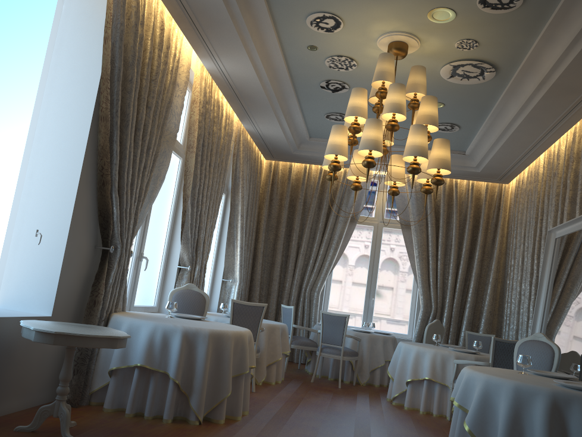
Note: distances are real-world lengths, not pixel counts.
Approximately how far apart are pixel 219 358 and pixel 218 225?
16.9ft

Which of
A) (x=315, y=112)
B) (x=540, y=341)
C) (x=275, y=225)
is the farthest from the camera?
(x=275, y=225)

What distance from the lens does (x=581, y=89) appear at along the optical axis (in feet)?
20.1

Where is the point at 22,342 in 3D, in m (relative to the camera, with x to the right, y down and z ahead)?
(-2.15, 0.99, 4.23)

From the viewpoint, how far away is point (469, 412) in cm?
420

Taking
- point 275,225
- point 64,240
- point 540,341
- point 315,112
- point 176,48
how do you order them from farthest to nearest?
point 275,225
point 315,112
point 176,48
point 540,341
point 64,240

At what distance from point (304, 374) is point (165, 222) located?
3.54m

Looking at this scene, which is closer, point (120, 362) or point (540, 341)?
point (120, 362)

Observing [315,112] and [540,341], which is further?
[315,112]

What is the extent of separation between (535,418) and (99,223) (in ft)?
13.5

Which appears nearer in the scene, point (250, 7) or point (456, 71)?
point (250, 7)

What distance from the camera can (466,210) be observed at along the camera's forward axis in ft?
35.1

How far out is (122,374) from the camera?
15.6 feet

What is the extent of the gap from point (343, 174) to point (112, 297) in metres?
6.77

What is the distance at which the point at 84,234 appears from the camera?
4.96 m

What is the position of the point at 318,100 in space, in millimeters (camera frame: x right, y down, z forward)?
(425, -1842, 8287)

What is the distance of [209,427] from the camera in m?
4.61

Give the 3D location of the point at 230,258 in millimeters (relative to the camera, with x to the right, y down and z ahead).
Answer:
(-1115, 731, 9737)

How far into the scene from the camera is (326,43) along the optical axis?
6435 mm

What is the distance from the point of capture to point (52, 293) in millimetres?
4617

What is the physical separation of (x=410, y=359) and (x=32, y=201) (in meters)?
5.04

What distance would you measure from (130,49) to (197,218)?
2888mm

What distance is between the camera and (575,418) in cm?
375
